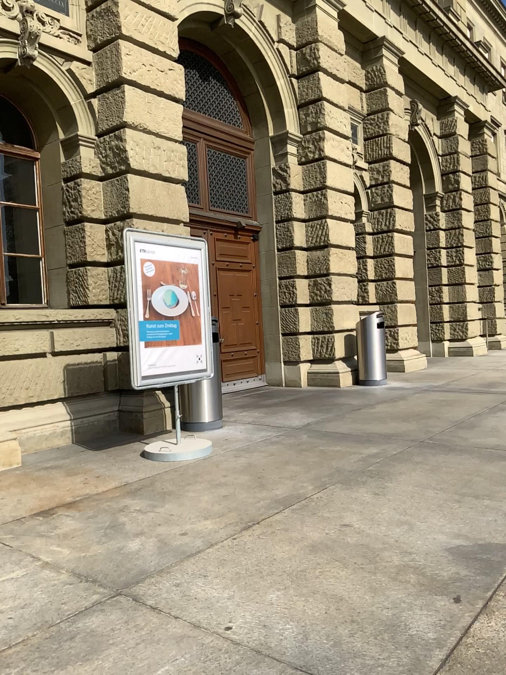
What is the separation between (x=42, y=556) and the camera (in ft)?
9.59

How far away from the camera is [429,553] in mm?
2723

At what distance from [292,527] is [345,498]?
0.56m

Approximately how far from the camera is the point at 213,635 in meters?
2.15

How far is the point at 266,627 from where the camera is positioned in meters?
2.19

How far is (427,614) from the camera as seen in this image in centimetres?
221

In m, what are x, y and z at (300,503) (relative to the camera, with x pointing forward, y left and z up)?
(3.60, -0.31, -1.11)

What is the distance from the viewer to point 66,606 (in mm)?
2428

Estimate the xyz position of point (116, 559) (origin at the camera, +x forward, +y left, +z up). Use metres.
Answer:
(2.88, 0.70, -1.17)

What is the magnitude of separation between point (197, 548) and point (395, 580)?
3.42ft

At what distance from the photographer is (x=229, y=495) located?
3.86 metres

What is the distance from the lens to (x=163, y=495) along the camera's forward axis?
392 cm

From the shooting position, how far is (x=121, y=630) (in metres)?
2.23

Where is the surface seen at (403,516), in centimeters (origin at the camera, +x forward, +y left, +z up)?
(321, -86, -107)
